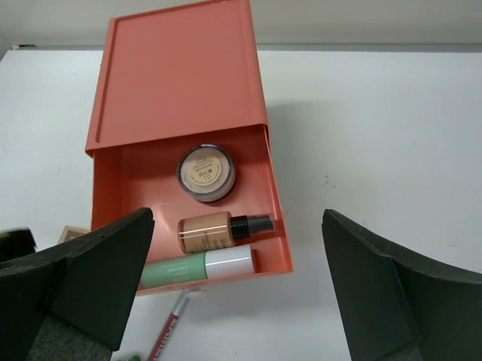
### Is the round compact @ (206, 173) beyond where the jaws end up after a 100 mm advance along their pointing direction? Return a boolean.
true

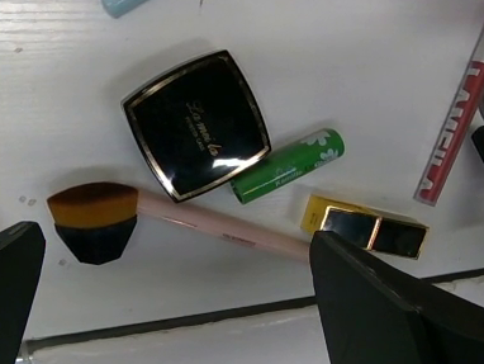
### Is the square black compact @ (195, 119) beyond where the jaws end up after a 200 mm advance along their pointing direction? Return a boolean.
false

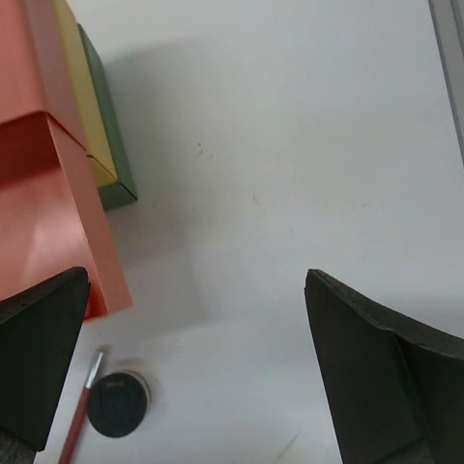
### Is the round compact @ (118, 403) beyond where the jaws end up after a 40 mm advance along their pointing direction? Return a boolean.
false

